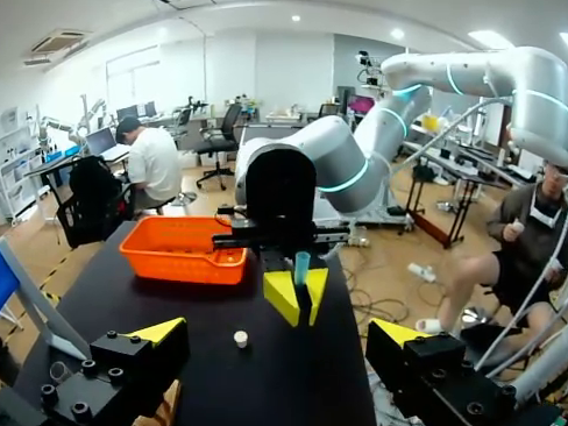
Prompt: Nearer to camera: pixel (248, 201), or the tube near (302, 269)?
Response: the tube near (302, 269)

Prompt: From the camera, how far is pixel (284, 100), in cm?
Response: roughly 470.4 centimetres

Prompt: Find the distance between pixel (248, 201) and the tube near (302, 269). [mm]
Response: roughly 95 millimetres

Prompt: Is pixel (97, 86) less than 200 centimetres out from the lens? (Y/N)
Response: N

